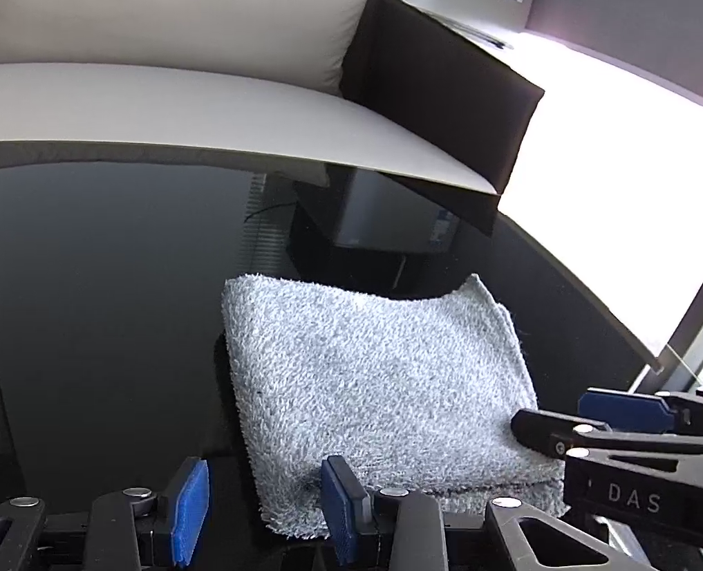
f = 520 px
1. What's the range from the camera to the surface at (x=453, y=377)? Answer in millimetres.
235 mm
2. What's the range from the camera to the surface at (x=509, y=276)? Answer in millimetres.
414 mm
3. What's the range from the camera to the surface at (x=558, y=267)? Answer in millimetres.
477 mm
